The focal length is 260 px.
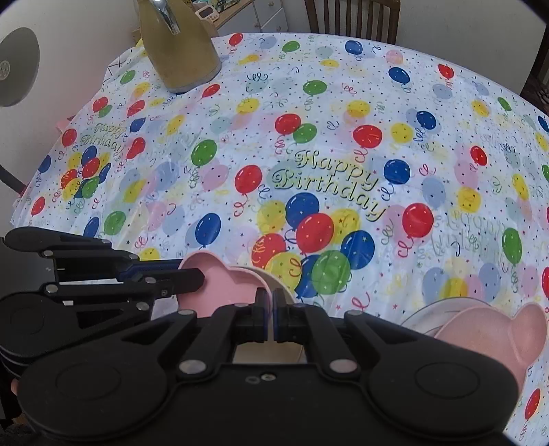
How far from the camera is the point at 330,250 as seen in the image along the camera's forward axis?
295 mm

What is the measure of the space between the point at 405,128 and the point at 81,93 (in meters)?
0.882

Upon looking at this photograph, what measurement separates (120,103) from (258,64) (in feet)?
1.123

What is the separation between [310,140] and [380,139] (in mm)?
107

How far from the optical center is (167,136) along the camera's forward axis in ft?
1.370

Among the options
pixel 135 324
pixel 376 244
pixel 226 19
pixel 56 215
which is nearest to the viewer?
pixel 135 324

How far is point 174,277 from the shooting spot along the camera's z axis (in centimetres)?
16.1

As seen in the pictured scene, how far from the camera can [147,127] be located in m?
0.441

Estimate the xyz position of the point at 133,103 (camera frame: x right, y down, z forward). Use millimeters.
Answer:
(-320, -307, 483)

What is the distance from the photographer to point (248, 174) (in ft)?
1.178

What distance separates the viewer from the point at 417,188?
0.982 ft

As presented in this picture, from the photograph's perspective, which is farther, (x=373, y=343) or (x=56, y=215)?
(x=56, y=215)

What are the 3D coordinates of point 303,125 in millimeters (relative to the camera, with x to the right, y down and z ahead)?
(54, -170, 374)

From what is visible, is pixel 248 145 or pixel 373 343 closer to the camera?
pixel 373 343

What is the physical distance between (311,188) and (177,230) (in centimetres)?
19.6

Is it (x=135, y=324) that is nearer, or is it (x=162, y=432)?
(x=162, y=432)

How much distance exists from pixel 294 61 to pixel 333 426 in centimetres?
57.1

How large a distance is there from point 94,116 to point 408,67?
72.9 cm

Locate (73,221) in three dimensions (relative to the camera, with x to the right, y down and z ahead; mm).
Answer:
(-390, -24, 402)

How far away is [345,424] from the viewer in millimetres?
39

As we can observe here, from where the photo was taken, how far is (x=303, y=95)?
1.311ft

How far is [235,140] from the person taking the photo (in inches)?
15.30

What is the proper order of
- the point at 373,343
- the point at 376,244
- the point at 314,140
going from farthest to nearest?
the point at 314,140 → the point at 376,244 → the point at 373,343
